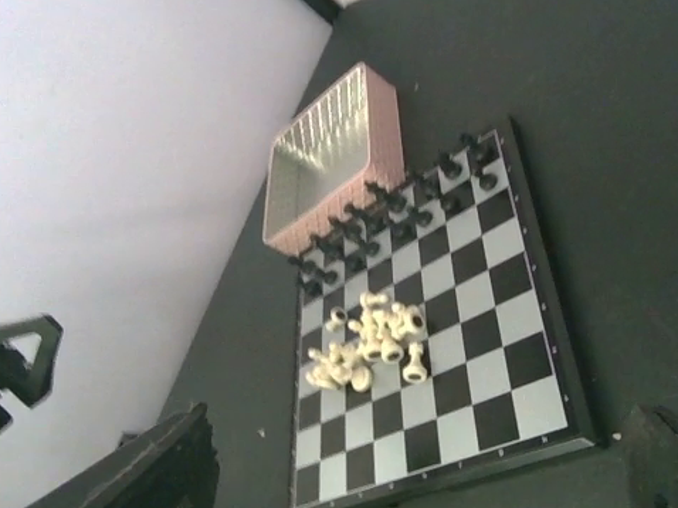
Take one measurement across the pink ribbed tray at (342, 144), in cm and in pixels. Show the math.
Real size ≈ 20.0 cm
Edge pixels: (263, 223), (396, 107)
Size in the image = sqrt((396 - 263)^2 + (223 - 107)^2) = 176 px
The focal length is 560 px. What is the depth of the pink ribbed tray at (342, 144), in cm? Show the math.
Depth = focal length * real size / size in the image = 560 * 20.0 / 176 = 63.6 cm
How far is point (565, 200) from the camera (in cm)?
41.5
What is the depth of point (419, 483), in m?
0.380
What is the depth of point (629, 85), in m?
0.418
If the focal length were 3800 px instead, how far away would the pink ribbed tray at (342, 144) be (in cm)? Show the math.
Depth = focal length * real size / size in the image = 3800 * 20.0 / 176 = 431.8 cm
